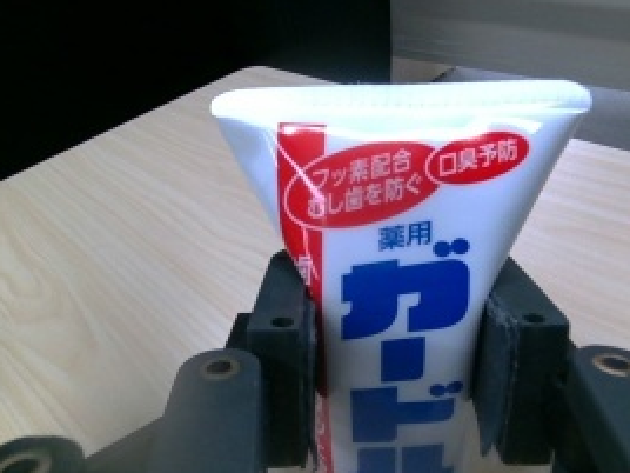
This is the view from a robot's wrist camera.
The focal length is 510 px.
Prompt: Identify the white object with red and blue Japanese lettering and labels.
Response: A tube of toothpaste

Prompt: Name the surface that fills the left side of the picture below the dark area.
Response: A light wood-grain tabletop

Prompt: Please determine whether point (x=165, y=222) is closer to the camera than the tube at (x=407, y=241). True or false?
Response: false

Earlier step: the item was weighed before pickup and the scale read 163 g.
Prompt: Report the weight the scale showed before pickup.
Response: 163 g

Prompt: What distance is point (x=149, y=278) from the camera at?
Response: Point (x=149, y=278) sits about 0.339 m away.

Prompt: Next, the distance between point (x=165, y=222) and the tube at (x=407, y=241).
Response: They're about 0.337 m apart.

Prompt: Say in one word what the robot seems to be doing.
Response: Grasping

